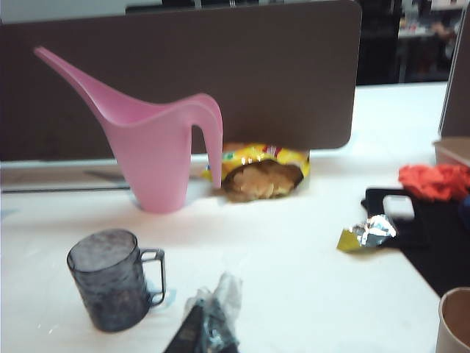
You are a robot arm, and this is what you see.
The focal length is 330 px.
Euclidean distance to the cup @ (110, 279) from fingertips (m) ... 0.305
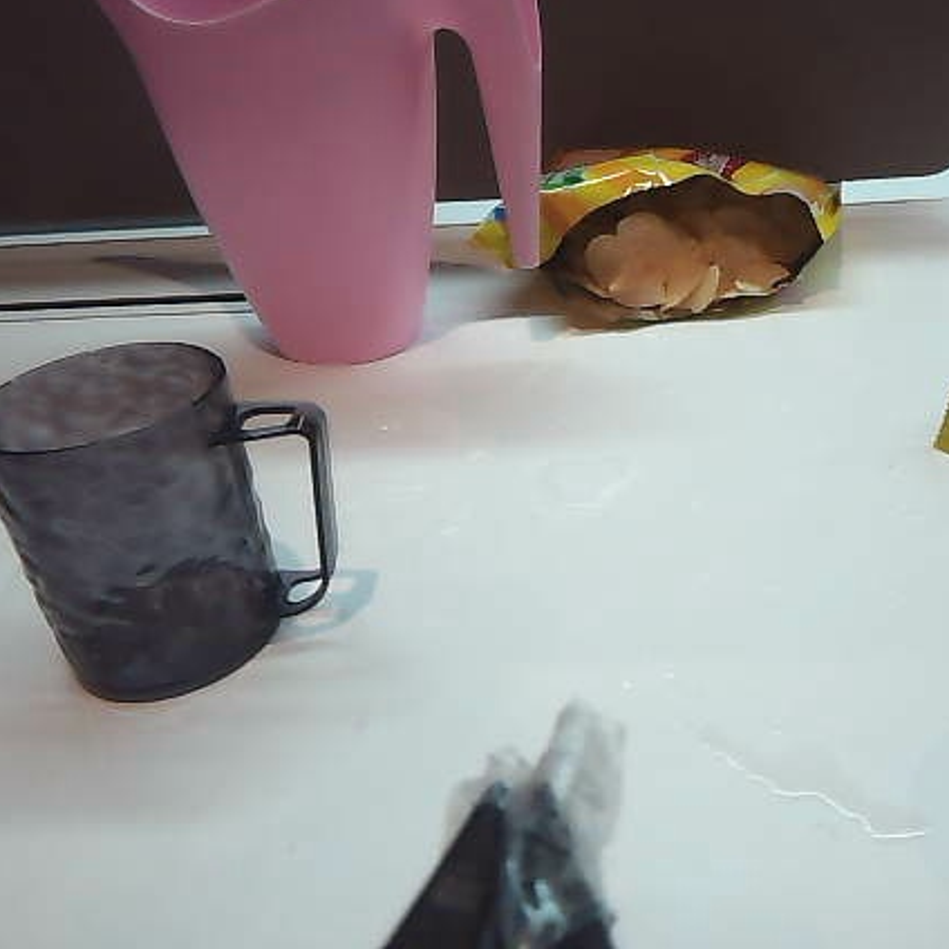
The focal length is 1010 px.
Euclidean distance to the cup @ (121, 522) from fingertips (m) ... 0.252
